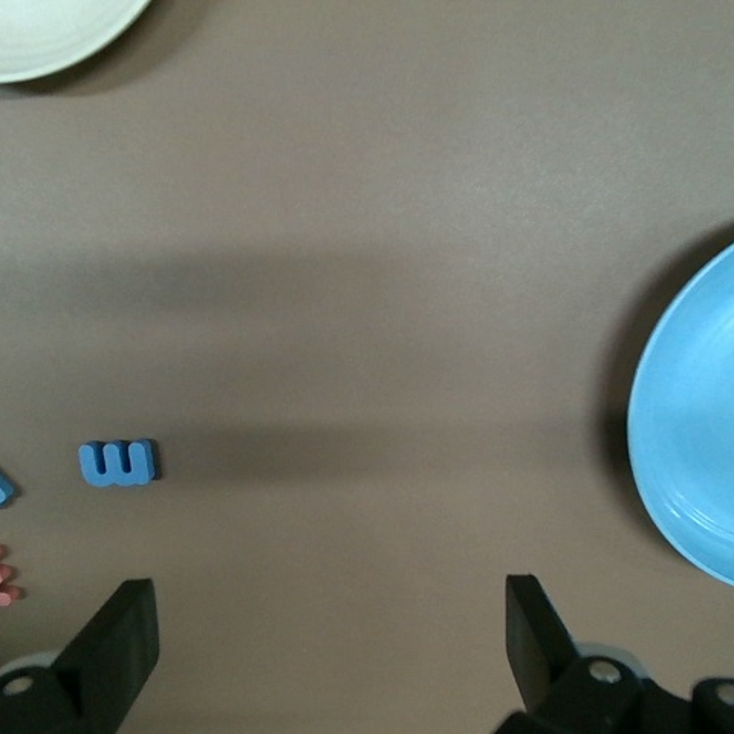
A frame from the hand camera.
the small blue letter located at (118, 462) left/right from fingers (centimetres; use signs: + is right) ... -12.2
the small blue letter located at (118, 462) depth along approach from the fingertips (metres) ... 0.150
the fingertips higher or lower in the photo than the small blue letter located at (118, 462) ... lower
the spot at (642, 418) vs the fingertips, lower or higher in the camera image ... higher
